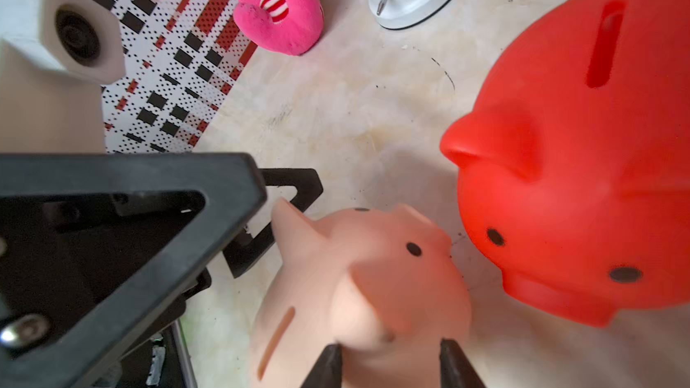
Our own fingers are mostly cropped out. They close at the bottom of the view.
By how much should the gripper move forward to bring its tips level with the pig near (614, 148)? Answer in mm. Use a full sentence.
The forward offset of the pig near (614, 148) from the gripper's fingertips along the gripper's axis is 13 mm.
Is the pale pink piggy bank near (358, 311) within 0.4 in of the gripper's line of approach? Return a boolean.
false
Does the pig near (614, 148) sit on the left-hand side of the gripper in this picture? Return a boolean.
false
